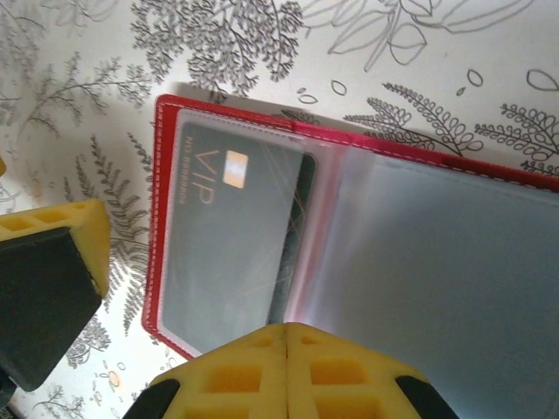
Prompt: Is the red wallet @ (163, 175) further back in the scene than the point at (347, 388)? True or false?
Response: True

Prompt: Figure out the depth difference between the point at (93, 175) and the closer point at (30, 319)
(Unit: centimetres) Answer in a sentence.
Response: From the camera, the point at (93, 175) is more distant than the point at (30, 319) by 6.2 cm.

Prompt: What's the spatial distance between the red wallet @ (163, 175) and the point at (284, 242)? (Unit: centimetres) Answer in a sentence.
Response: In the real scene, the red wallet @ (163, 175) and the point at (284, 242) are separated by 6.2 cm, point to point.

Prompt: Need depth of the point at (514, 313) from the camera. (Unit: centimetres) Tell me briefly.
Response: The depth at the point at (514, 313) is 8.2 cm.

